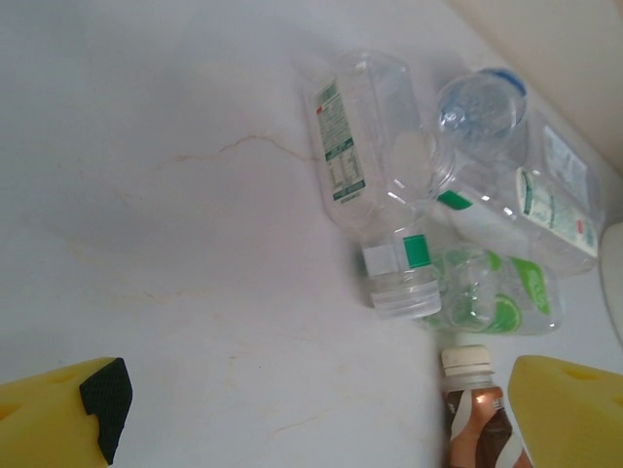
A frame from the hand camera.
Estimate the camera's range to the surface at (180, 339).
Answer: Approximately 18.0 centimeters.
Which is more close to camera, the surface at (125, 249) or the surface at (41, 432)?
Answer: Looks like the surface at (41, 432).
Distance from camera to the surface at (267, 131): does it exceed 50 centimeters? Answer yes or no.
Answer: No.
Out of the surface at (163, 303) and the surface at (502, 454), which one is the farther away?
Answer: Farther: the surface at (502, 454)
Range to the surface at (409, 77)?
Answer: It's roughly 24.5 centimeters from the lens.
